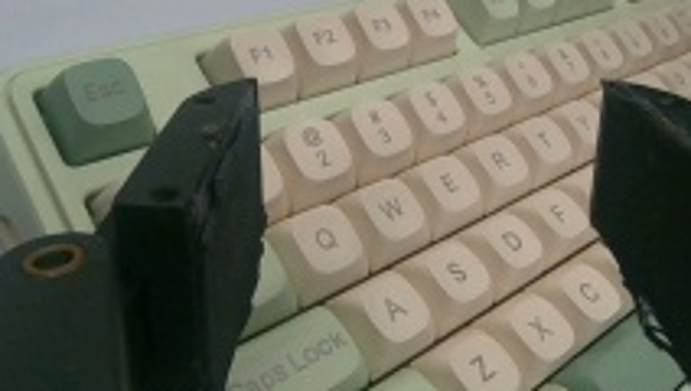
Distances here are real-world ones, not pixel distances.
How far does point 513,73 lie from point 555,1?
45mm

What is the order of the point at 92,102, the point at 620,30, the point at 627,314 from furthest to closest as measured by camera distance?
1. the point at 620,30
2. the point at 627,314
3. the point at 92,102

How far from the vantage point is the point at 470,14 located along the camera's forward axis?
208mm

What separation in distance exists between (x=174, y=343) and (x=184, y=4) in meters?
0.166

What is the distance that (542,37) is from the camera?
22.0 centimetres

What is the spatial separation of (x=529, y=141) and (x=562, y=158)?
0.011m

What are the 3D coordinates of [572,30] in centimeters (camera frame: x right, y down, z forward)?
(7.5, -5.5, 22.8)

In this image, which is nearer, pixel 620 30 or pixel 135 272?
pixel 135 272

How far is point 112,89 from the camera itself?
142mm

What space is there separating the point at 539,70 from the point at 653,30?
6.5 cm

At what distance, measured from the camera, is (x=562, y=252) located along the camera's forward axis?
172mm

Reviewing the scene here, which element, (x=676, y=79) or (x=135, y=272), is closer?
(x=135, y=272)

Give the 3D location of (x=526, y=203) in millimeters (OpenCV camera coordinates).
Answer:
(45, 2, 176)

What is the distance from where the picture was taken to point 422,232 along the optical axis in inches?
6.25

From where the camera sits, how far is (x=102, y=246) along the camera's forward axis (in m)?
0.073

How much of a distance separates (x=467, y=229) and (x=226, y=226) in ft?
0.309

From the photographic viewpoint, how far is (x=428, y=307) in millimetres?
149

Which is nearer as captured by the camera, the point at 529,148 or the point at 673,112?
the point at 673,112

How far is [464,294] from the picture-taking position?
15.1 centimetres

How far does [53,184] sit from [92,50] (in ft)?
0.122

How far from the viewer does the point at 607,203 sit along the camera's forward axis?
0.100 m

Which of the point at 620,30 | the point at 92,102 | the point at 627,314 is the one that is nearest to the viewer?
the point at 92,102

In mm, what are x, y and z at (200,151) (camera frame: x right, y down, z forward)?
(-16, -5, 81)
